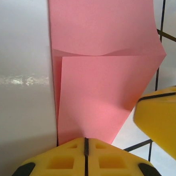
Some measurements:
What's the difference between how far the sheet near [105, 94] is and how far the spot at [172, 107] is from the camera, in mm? about 25 mm
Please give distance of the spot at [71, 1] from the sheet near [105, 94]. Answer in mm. about 57 mm
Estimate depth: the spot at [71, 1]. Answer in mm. about 82 mm
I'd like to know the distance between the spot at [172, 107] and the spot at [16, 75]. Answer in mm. about 75 mm
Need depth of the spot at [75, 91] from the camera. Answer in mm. about 88 mm
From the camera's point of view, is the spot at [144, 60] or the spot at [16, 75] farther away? the spot at [144, 60]
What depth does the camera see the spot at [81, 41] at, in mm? about 88 mm
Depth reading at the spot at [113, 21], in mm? about 103 mm
